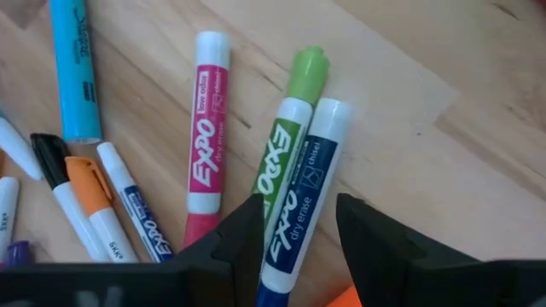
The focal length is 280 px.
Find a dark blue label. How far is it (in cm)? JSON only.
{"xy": [316, 158], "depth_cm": 12.7}
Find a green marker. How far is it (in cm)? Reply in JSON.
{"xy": [311, 63], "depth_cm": 13.3}
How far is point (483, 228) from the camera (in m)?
0.13
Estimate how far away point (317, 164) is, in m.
0.13
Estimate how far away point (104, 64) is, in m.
0.17
